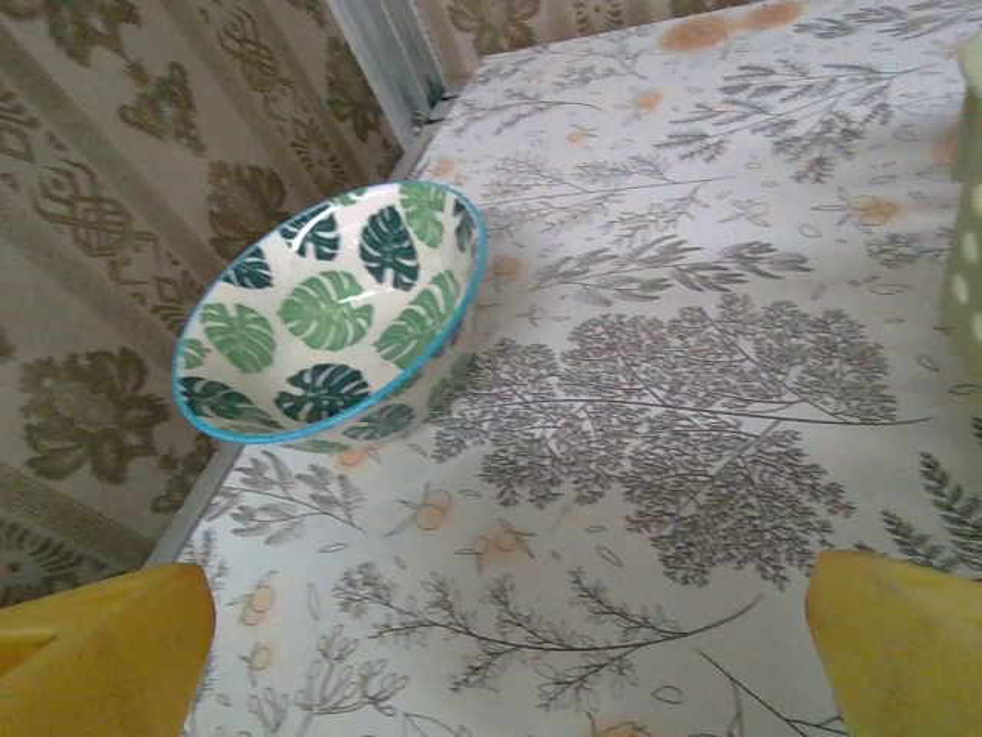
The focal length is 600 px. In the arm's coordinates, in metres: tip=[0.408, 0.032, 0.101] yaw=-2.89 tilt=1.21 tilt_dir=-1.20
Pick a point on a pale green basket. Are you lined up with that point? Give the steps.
Pale green basket: at (959, 292)
Where the gripper would land if it went straight down: (606, 711)
Gap right in the picture ≈ 0.115 m
Gap up in the picture ≈ 0.087 m
Picture right, in the arm's axes = (cos(yaw), sin(yaw)) = (cos(-2.89), sin(-2.89)) = (-0.969, -0.249)
Picture up, in the arm's axes = (-sin(yaw), cos(yaw)) = (0.249, -0.969)
Move = gap right × picture right + gap up × picture up = 0.115 × (-0.969, -0.249) + 0.087 × (0.249, -0.969) = (-0.090, -0.113) m
Target = tip + move = (0.408, 0.032) + (-0.090, -0.113) = (0.318, -0.081) m
Length of the move = √((-0.090)² + (-0.113)²) = 0.144 m
Lined up (within 0.02 m)? 0.144 ≥ 0.02, so no
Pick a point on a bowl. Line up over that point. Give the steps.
Bowl: at (322, 346)
Where the gripper would land if it went straight down: (606, 711)
Gap right in the picture ≈ -0.101 m
Gap up in the picture ≈ 0.144 m
Picture right, in the arm's axes = (cos(yaw), sin(yaw)) = (cos(-2.89), sin(-2.89)) = (-0.969, -0.249)
Picture up, in the arm's axes = (-sin(yaw), cos(yaw)) = (0.249, -0.969)
Move = gap right × picture right + gap up × picture up = -0.101 × (-0.969, -0.249) + 0.144 × (0.249, -0.969) = (0.134, -0.114) m
Target = tip + move = (0.408, 0.032) + (0.134, -0.114) = (0.542, -0.082) m
Length of the move = √(0.134² + (-0.114)²) = 0.176 m
Lined up before moving (within 0.02 m)? 0.176 ≥ 0.02, so no
